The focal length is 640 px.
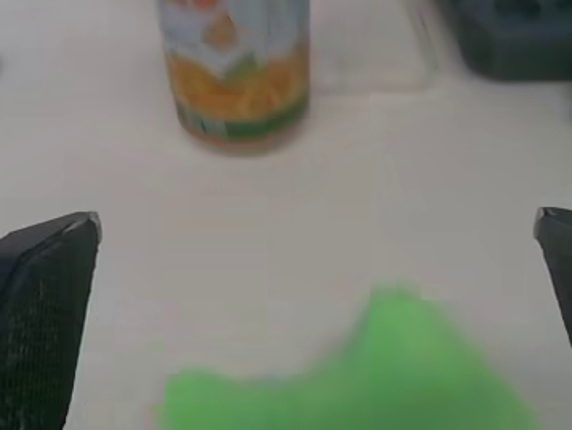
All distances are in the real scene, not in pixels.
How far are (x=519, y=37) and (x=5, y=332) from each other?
28.1 cm

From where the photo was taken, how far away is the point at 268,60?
0.818ft

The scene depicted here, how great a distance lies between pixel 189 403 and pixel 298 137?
0.449 ft

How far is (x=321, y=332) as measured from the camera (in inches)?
8.41

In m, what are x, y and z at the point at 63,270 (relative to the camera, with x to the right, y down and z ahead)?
(-0.030, 0.007, 0.085)

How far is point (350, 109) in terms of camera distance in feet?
0.990

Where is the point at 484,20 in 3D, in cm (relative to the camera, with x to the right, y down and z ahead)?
(9.6, -9.5, 30.3)

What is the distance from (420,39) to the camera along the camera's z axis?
1.099 feet

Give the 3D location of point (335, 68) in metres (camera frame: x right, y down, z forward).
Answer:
(0.025, -0.075, 0.320)

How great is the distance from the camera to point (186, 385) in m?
0.201

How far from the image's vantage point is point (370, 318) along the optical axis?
8.53 inches

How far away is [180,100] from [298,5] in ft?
0.239

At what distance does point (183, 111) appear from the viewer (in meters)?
0.284

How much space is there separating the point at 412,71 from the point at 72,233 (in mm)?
259

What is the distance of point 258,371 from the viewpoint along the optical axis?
205 millimetres

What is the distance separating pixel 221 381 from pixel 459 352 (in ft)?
0.249

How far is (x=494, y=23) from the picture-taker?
0.300 meters

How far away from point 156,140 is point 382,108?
10.8cm
